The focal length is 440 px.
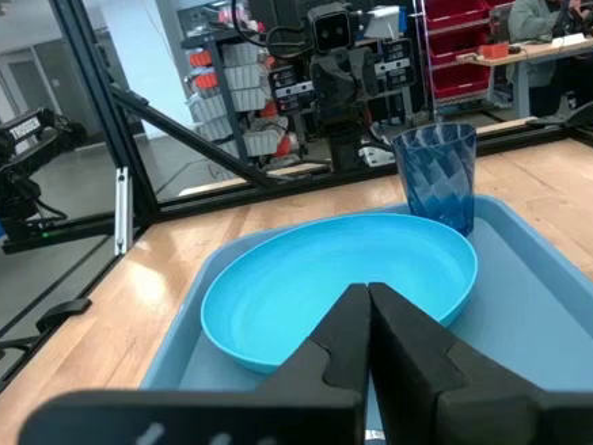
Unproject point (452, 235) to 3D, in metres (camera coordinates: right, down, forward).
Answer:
(0.145, 0.012, 0.398)

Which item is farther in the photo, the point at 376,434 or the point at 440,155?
the point at 440,155

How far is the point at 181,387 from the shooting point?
1.168 ft

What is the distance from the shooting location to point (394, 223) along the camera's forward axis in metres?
0.461

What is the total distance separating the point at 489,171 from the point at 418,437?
2.017 feet

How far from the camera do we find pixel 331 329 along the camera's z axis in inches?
3.08

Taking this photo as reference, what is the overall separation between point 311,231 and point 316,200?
17.7 centimetres

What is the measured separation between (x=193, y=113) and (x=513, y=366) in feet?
8.424

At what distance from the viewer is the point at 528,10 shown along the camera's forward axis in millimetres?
2425

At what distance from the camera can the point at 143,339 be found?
1.418ft

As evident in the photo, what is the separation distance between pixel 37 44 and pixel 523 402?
16.582 feet

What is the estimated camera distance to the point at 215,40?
241.9cm

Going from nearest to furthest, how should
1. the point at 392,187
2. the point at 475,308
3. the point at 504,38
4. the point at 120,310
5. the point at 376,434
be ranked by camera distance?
the point at 376,434
the point at 475,308
the point at 120,310
the point at 392,187
the point at 504,38

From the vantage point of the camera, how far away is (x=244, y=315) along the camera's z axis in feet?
1.354

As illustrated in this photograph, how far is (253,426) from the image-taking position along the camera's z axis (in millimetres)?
35

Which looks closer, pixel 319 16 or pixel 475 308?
pixel 475 308

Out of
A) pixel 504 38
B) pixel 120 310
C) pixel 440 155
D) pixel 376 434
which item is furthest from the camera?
pixel 504 38

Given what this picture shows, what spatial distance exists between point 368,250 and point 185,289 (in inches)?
8.48

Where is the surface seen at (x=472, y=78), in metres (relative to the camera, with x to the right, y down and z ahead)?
(1.503, -1.231, 3.624)

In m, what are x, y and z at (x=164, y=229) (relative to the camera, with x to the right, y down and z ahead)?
(-0.211, 0.012, 0.719)

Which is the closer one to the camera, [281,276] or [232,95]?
[281,276]

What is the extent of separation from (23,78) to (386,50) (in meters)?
4.655

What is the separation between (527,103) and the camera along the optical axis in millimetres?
2479
